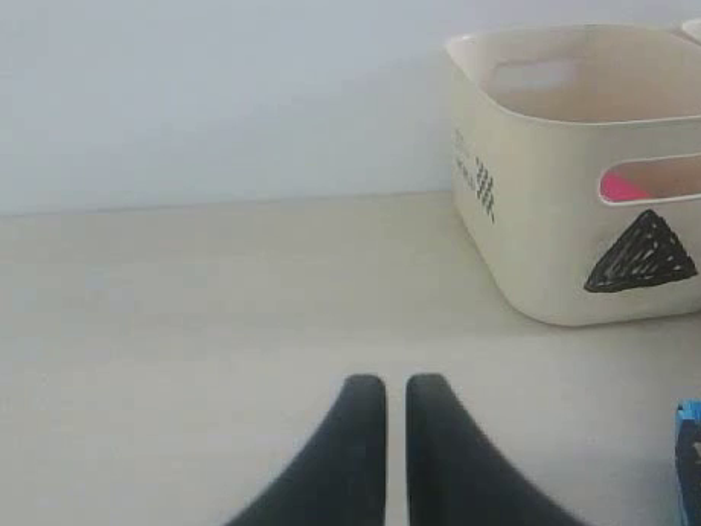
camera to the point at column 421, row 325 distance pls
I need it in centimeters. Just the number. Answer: 48.8
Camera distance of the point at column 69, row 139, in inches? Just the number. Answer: 25.0
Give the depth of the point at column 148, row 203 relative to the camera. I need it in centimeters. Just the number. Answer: 66.8
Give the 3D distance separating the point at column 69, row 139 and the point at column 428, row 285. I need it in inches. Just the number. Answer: 12.8
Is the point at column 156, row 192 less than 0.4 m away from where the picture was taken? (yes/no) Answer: no
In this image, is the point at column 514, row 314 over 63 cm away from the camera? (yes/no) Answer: no
